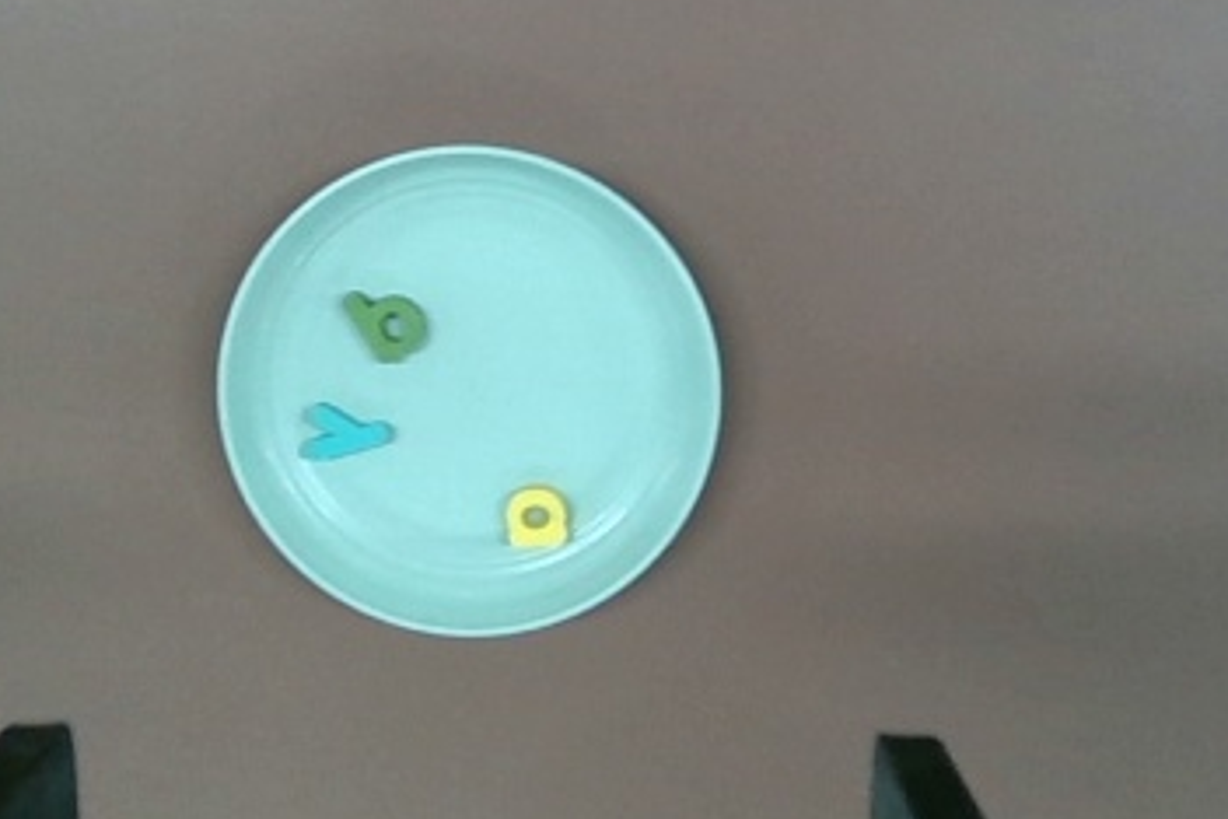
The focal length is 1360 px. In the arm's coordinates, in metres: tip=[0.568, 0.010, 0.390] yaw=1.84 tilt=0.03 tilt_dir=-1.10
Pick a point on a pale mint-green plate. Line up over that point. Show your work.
Pale mint-green plate: pixel (561, 372)
Going straight down, the gripper lands at: (568, 302)
Error right in the image ~ -0.004 m
Error up in the image ~ -0.029 m
Image right, in the arm's axes = (cos(yaw), sin(yaw)) = (cos(1.84), sin(1.84)) = (-0.266, 0.964)
Image up, in the arm's axes = (-sin(yaw), cos(yaw)) = (-0.964, -0.266)
Move = error right * image right + error up * image up = -0.004 * (-0.266, 0.964) + (-0.029) * (-0.964, -0.266) = (0.029, 0.004) m
Goal = tip + move = (0.568, 0.010) + (0.029, 0.004) = (0.597, 0.014) m
Distance to move = sqrt(0.029**2 + 0.004**2) = 0.029 m
Lined up before the move (within 0.02 m)? 0.029 >= 0.02, so no
